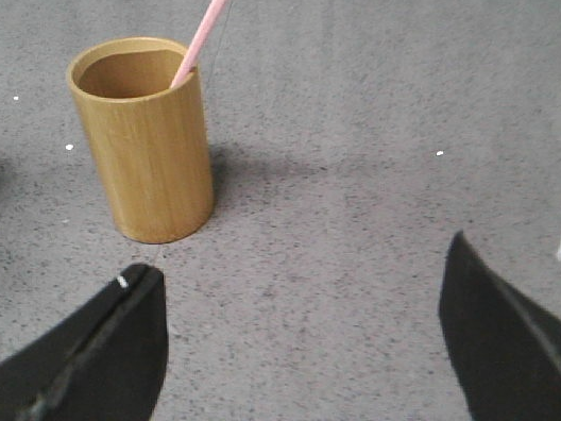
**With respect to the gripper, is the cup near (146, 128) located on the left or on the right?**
I'd say left.

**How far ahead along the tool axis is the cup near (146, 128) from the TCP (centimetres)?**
Something like 21.1 cm.

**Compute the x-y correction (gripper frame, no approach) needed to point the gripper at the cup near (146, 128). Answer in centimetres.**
It's 9.4 cm left and 2.8 cm down in the gripper's frame.

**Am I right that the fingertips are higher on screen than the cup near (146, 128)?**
No.

